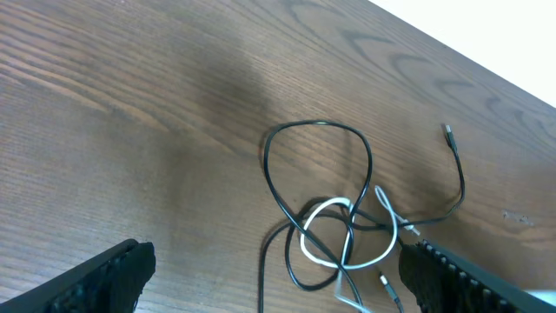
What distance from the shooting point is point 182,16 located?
1.138 ft

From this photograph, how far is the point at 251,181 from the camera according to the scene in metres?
0.325

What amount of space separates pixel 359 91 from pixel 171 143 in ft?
0.919

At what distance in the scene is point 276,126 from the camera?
356 millimetres

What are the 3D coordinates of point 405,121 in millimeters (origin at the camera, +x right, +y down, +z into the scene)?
(200, -57, 449)

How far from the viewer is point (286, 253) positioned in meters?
0.317

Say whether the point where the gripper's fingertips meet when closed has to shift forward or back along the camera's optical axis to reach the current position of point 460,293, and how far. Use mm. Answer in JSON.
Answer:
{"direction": "back", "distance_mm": 29}

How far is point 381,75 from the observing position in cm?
45.6

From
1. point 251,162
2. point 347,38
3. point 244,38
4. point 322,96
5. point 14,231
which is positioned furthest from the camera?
point 347,38

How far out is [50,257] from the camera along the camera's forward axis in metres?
0.239

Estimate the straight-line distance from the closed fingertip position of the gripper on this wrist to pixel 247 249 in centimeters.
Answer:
22.1

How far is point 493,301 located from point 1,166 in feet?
1.118

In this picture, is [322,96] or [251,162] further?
[322,96]

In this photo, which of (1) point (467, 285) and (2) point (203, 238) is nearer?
(1) point (467, 285)

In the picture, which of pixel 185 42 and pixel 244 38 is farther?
pixel 244 38

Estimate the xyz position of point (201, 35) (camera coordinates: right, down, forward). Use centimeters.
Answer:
(-9.7, -15.1, 35.0)

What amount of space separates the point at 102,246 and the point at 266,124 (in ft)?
0.695

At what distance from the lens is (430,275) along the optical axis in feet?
0.256

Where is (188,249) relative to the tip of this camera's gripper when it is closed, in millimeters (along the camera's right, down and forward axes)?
(-91, 58, 186)

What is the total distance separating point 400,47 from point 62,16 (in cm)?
48.4

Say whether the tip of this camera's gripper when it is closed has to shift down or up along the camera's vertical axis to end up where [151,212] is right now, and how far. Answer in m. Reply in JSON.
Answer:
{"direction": "down", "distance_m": 0.021}

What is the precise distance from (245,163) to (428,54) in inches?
16.50

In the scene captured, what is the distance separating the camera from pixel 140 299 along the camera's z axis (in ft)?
0.280

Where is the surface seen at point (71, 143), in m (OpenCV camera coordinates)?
(-0.198, -0.012, 0.266)

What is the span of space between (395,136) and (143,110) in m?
0.349

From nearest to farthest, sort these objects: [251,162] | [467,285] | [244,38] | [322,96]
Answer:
[467,285] < [251,162] < [244,38] < [322,96]

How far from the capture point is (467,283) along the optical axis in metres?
0.067
